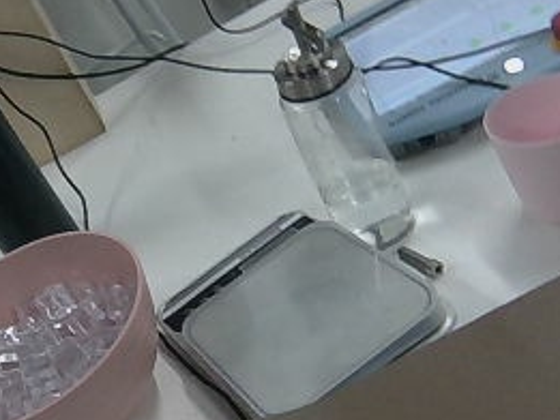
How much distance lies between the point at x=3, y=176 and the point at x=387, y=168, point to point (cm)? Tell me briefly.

Roughly 31.1 centimeters in a straight line.

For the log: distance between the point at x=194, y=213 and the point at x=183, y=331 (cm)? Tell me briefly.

Just about 19.7 centimeters.

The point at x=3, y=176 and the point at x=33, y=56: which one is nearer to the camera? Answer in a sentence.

The point at x=3, y=176 is closer to the camera.

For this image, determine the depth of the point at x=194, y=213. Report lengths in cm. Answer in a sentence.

The depth is 88.7 centimeters.

